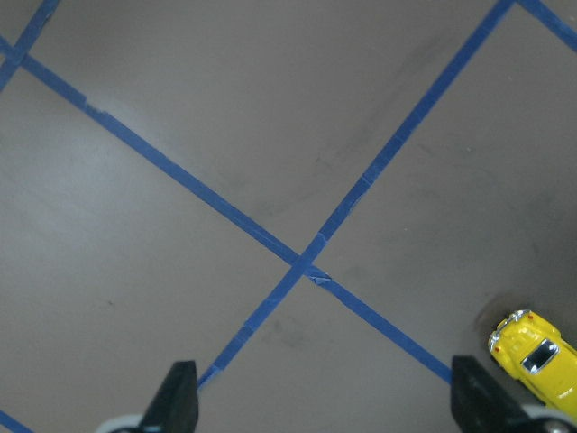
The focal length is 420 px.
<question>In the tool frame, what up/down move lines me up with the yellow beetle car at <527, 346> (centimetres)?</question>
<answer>4.5 cm down.</answer>
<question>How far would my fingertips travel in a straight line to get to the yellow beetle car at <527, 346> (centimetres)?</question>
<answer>20.5 cm.</answer>
